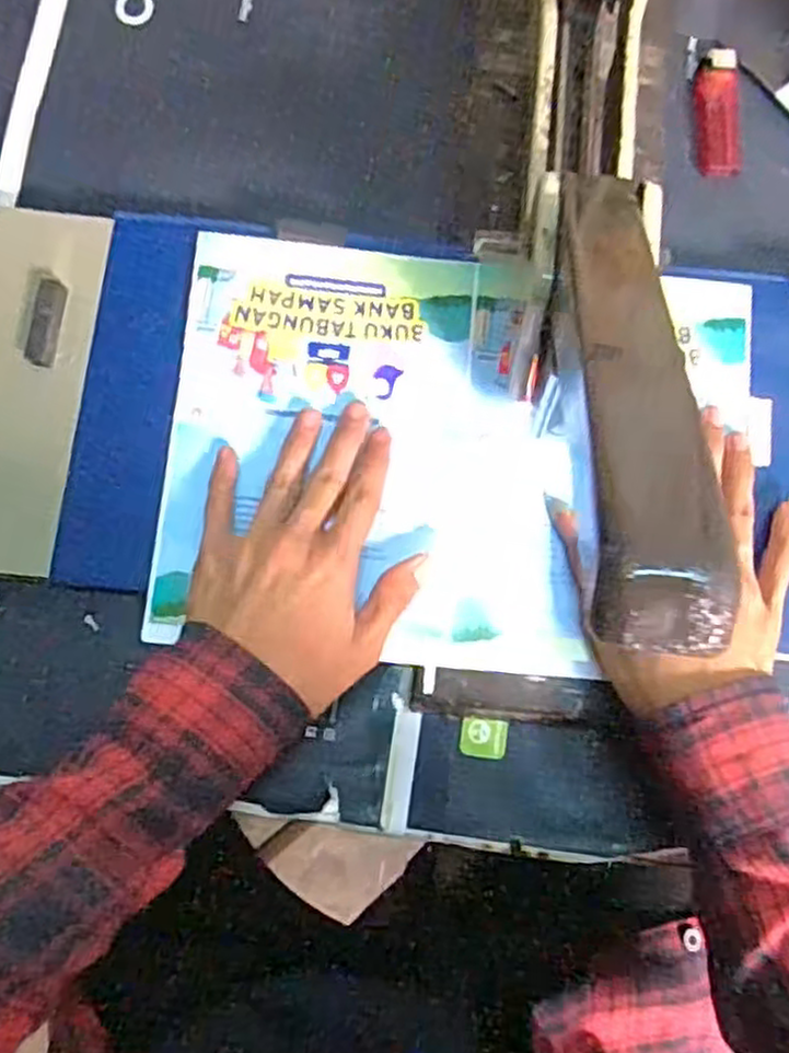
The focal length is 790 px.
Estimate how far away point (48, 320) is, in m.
0.411
